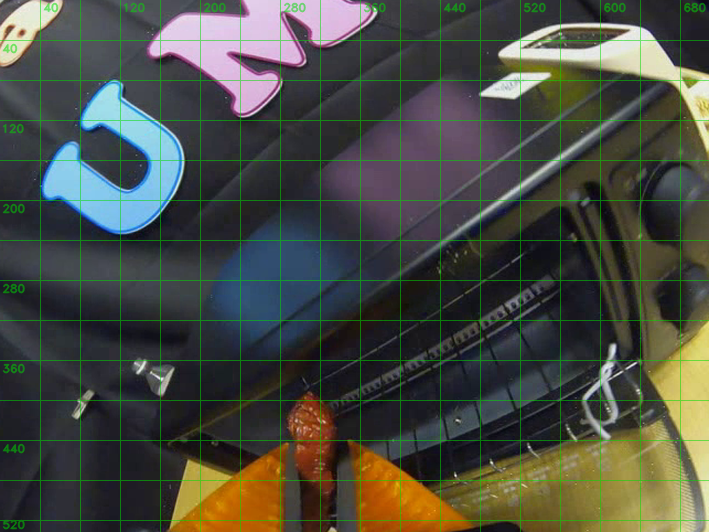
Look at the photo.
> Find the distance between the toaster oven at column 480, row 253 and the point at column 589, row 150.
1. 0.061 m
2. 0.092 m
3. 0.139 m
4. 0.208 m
1
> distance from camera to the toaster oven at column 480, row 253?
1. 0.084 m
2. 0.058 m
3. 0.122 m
3
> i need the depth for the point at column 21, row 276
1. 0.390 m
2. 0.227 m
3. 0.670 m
3
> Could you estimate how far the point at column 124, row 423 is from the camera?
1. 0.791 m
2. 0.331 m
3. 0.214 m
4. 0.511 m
1
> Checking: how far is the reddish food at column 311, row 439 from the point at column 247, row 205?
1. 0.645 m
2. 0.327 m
1
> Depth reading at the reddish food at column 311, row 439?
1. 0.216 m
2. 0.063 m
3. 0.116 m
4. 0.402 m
3
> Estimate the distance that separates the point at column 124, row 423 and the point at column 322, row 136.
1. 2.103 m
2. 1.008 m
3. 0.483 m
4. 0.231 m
2
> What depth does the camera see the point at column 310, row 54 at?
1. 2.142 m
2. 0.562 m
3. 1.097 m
2
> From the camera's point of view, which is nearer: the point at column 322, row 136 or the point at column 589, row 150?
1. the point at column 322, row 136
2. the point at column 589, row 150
2
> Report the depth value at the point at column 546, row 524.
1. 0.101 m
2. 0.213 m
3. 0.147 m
3
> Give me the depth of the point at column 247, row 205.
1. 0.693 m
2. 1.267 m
1
